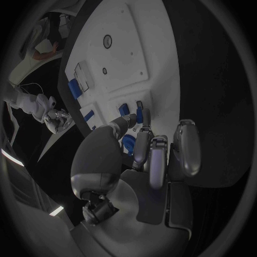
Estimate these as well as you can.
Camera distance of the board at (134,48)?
approx. 9 cm
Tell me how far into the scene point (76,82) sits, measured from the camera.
approx. 21 cm
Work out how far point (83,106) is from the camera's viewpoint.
approx. 29 cm
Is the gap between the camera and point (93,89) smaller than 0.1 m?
nope
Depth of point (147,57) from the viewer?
approx. 9 cm
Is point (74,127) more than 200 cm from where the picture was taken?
nope
